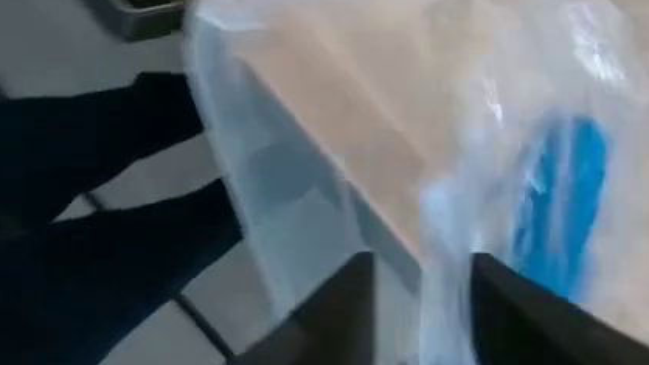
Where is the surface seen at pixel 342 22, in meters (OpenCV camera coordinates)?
(0.011, -0.091, 0.286)

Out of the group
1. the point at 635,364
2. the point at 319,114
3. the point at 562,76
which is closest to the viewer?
the point at 635,364

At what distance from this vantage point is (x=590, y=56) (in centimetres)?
23.0

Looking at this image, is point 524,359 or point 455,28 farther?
point 455,28

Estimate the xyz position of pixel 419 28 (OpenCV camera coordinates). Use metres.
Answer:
(0.052, -0.082, 0.266)

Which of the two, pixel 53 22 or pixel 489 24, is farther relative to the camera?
pixel 53 22

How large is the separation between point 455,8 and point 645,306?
0.20 m

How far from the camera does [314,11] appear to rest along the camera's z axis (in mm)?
292

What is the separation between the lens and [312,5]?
0.29 metres

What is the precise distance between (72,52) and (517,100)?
135.8 cm

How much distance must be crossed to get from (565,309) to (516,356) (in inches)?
0.42

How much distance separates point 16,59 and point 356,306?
1.67 meters

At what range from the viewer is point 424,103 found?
274 mm

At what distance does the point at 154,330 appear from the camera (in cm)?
163.5

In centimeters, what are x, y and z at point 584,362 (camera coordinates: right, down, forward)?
(3.2, 2.2, 5.8)

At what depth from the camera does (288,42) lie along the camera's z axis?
30.7cm

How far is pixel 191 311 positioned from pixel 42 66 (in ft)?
2.62

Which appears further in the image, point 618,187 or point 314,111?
point 314,111

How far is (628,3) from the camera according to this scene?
0.21m

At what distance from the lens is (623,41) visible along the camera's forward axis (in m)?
0.22

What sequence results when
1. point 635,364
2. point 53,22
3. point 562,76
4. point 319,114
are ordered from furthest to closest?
point 53,22 > point 319,114 > point 562,76 > point 635,364

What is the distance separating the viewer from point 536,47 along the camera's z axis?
24.1cm

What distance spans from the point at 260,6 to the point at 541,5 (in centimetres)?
16.0
